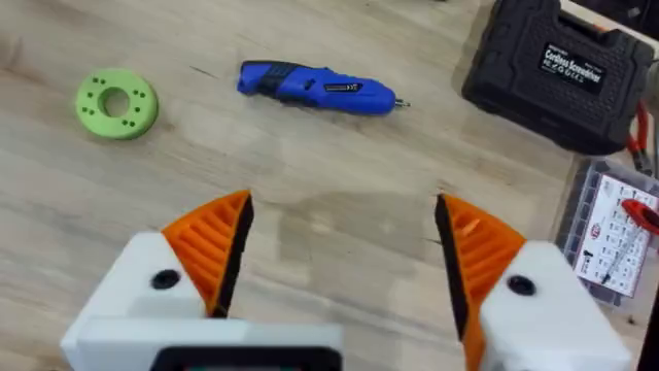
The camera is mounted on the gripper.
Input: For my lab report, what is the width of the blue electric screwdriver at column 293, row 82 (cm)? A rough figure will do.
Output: 5 centimetres
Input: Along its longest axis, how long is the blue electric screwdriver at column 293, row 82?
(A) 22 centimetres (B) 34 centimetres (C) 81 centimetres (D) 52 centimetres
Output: A
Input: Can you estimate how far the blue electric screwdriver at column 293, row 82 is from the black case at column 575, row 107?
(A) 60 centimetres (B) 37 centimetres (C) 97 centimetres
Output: B
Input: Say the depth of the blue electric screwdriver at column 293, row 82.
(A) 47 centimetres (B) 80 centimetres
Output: A
